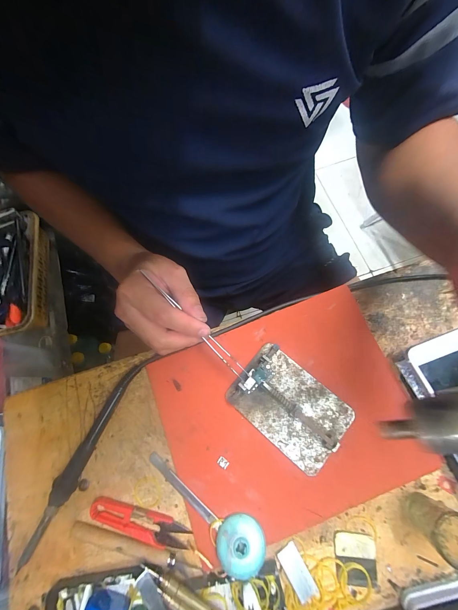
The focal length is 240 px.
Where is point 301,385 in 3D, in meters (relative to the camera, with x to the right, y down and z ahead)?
(0.079, 0.088, 0.262)

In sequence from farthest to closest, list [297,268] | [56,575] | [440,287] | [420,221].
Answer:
[297,268] → [440,287] → [56,575] → [420,221]

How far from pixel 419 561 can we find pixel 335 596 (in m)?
0.083

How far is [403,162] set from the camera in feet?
0.836

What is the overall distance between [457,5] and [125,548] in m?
0.523

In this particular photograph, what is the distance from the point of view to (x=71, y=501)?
0.816 ft

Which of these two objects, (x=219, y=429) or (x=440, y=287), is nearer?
(x=219, y=429)

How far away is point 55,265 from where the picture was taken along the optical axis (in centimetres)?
53.0

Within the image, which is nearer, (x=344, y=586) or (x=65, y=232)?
(x=344, y=586)

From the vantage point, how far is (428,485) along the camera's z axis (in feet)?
0.771

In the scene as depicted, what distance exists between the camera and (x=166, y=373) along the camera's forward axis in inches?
10.87

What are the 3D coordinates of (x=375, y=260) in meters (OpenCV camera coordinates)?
(0.624, -0.188, 1.021)

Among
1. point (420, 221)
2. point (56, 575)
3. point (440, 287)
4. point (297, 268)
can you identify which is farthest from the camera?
point (297, 268)

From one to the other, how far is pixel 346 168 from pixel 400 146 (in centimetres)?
110.0

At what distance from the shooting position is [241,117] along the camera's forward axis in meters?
0.207

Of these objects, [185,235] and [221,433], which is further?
[185,235]

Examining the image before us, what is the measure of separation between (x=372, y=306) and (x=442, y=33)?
0.770 ft

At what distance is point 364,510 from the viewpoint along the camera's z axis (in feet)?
0.762

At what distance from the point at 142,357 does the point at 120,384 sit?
1.43 inches

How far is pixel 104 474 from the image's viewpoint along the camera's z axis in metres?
0.256

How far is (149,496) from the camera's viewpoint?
0.248 m

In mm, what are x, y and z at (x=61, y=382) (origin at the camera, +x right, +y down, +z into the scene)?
(-198, 92, 284)

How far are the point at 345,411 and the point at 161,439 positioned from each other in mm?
200
